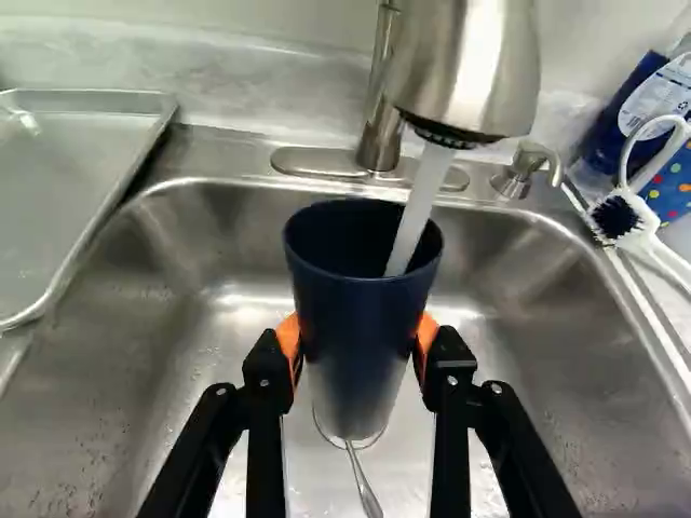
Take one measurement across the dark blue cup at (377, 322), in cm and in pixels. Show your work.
Actual size ≈ 13.8 cm
Endpoints: (355, 200), (392, 404)
Size in pixels = √((392 − 355)² + (404 − 200)²) = 207 px
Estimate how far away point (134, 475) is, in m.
0.267
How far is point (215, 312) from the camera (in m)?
0.395
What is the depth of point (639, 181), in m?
0.315
